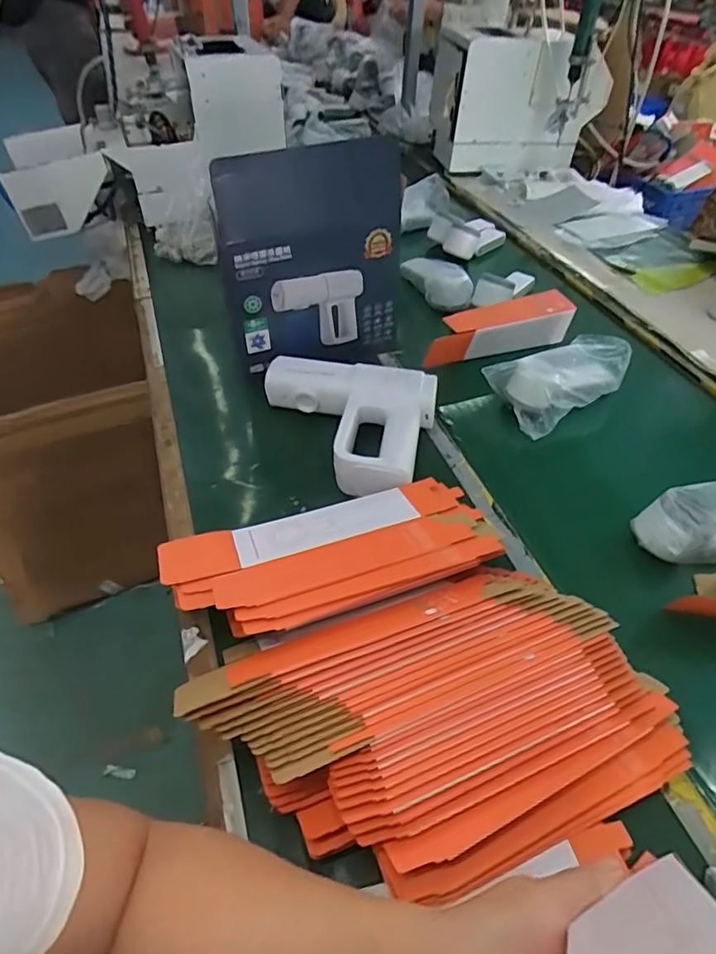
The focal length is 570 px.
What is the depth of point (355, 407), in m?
0.65
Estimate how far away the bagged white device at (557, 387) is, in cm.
77.1
